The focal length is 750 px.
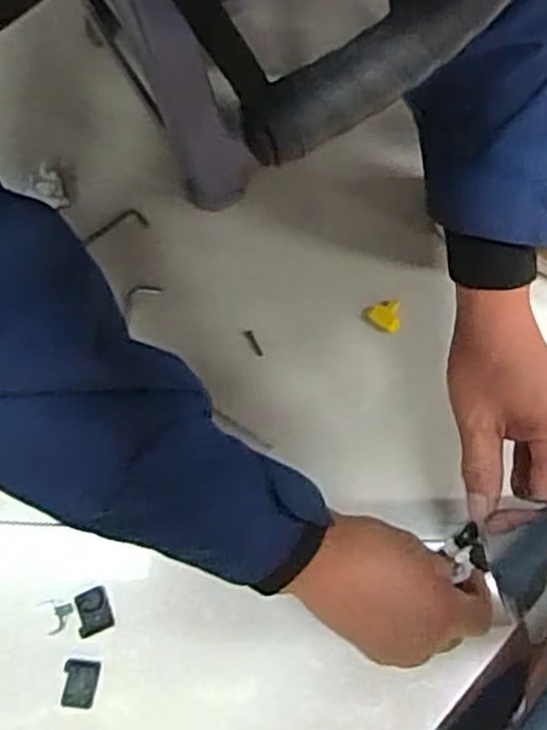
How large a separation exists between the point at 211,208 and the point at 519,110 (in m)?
0.434

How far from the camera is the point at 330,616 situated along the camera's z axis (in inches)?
18.07

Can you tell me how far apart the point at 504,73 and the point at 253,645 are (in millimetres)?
502

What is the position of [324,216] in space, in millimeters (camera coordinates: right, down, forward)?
(55, -154, 755)

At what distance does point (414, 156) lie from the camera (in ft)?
2.379

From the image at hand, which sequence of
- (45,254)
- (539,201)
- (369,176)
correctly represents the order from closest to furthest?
(45,254)
(539,201)
(369,176)

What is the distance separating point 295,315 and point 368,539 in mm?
309

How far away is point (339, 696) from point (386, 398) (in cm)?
24.9

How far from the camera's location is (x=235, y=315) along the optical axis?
740mm

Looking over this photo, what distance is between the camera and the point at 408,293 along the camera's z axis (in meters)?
0.704

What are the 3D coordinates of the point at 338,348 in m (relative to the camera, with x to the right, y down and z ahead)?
(0.064, -0.018, 0.709)

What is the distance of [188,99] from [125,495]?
0.395m

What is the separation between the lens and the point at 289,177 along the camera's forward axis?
771mm

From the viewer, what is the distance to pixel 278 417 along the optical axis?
27.23 inches

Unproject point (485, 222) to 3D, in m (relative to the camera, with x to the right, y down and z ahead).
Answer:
(0.122, -0.082, 0.409)

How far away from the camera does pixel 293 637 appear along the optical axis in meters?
0.658

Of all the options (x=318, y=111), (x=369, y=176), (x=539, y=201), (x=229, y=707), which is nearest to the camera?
(x=318, y=111)

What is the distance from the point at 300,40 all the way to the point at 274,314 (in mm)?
317

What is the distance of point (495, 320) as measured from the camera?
44.0 cm

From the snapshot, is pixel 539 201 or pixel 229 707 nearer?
pixel 539 201

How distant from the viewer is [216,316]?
0.740 meters

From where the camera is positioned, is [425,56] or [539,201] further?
[539,201]

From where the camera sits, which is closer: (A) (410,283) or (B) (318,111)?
(B) (318,111)
